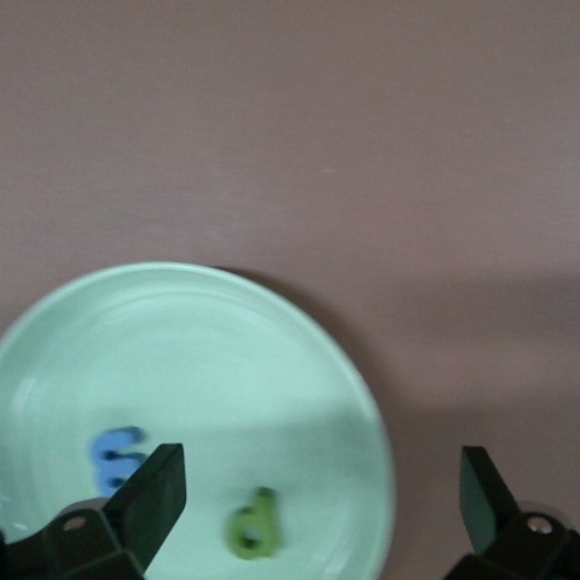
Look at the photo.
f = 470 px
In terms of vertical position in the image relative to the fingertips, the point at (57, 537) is further down.
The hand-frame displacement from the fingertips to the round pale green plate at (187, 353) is 0.070 metres left, 0.028 metres up and 0.067 metres forward.
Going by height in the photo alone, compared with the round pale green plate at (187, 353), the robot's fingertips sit lower.
